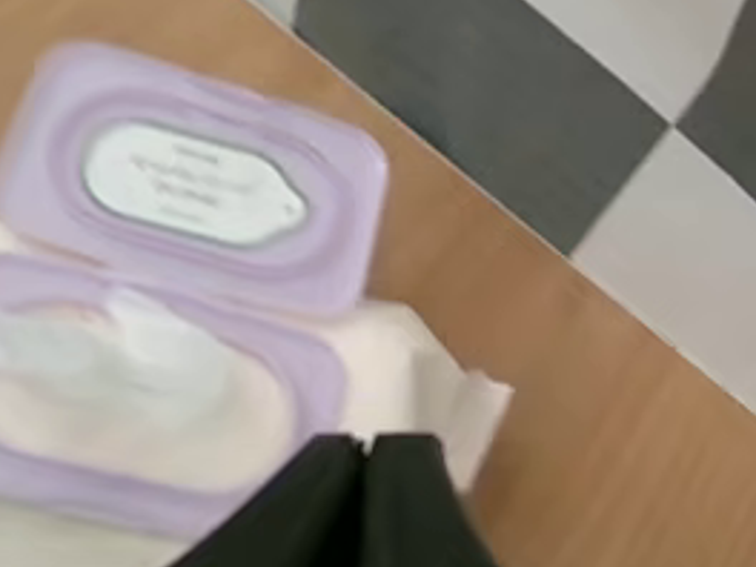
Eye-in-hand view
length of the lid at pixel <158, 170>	11 centimetres
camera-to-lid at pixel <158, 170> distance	34 centimetres
